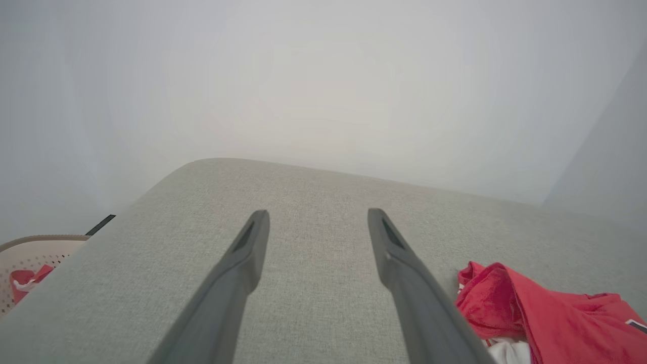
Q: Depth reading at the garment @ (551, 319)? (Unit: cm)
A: 20.9
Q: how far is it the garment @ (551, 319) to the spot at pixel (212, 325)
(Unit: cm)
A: 29.1
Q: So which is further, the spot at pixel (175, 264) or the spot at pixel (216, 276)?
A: spot at pixel (175, 264)
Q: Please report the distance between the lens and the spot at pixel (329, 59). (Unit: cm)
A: 57.2
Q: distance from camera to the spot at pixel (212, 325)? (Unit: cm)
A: 5.9
